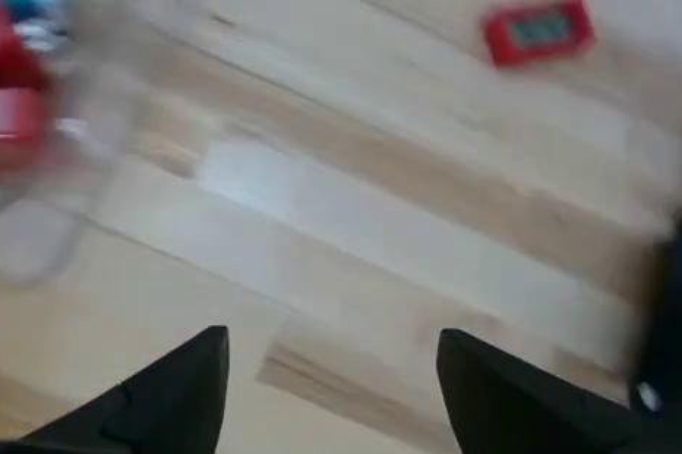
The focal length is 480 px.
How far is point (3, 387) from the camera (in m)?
0.253
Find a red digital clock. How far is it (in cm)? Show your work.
Pixel: (531, 31)
Endpoints: (486, 42), (590, 20)
Apparent size = √((590 - 486)² + (42 - 20)²) = 106 px
Actual size ≈ 6.6 cm
Distance from the camera = focal length × actual size / apparent size = 480 × 6.6 / 106 = 29.9 cm
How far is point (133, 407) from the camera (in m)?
0.067
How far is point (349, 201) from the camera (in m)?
0.288
